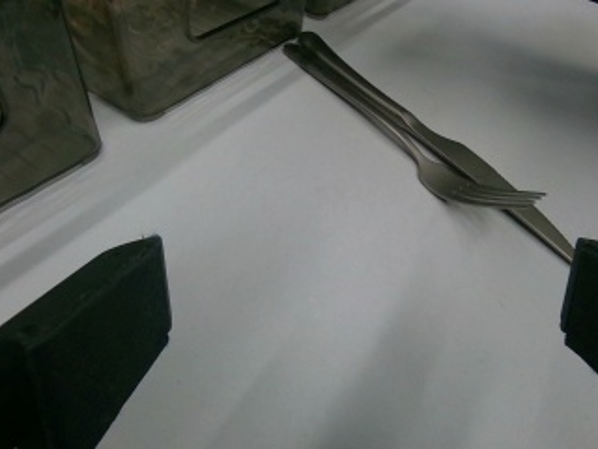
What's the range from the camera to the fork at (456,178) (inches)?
8.2 inches
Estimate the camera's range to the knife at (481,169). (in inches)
8.5 inches
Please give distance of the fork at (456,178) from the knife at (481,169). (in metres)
0.018 metres
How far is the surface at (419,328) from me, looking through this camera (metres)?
0.156 metres
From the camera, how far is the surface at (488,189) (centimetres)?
19.9 centimetres
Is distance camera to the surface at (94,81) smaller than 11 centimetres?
No
